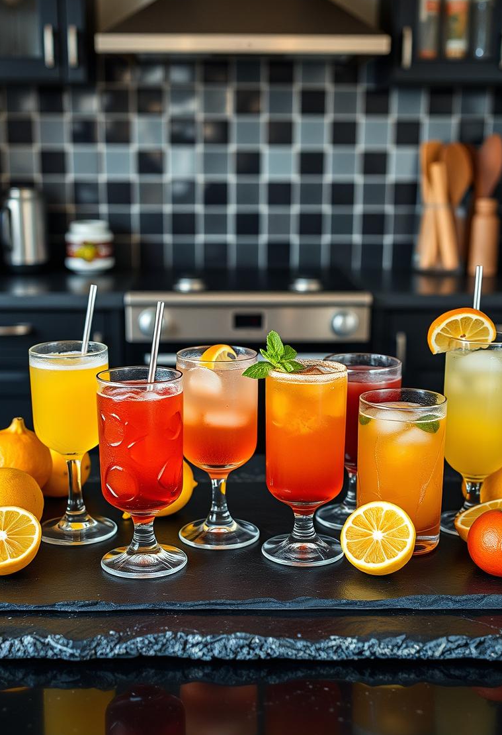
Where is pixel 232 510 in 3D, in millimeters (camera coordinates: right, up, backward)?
(-28, -212, -1288)

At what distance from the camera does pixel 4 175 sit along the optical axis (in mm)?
3388

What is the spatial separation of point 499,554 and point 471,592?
0.06 m

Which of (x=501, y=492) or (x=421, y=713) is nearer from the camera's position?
(x=421, y=713)

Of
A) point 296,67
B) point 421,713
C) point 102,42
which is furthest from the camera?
point 296,67

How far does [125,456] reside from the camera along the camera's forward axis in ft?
3.40

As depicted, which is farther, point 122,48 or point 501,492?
point 122,48

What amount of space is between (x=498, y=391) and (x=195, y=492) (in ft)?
1.61

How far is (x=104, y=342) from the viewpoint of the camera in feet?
9.35

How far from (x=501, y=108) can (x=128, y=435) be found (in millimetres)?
2811

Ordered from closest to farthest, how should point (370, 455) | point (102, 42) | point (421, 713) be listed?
point (421, 713) → point (370, 455) → point (102, 42)

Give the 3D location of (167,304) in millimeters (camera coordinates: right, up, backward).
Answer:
(-269, 202, -2793)

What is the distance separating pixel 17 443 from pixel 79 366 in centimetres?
17

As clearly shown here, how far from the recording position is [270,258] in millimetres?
3464

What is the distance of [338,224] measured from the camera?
3.44m

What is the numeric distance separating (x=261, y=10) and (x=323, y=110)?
589 mm

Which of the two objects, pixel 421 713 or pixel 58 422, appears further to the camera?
pixel 58 422

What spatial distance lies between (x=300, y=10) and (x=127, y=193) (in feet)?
3.21

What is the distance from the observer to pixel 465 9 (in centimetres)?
296

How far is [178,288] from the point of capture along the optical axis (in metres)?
2.91

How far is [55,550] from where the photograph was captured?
1.13 metres

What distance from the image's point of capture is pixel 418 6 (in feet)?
9.65

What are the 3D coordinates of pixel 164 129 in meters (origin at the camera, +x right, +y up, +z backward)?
(-0.34, 0.92, -3.35)
